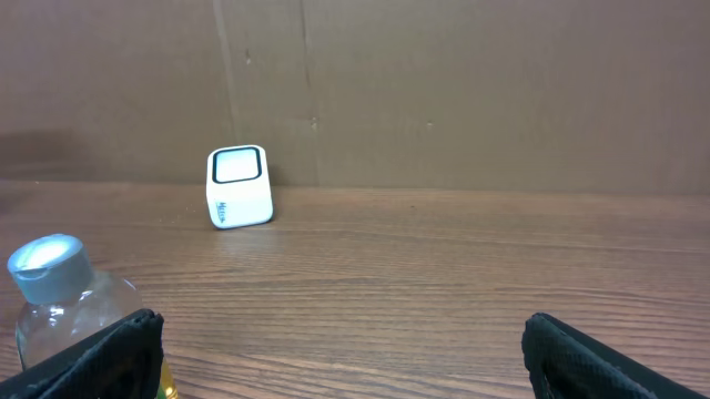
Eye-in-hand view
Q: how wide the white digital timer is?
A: Just about 8.7cm.
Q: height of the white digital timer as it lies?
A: It's 8.7cm tall.
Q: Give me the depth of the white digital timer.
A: Roughly 51.6cm.
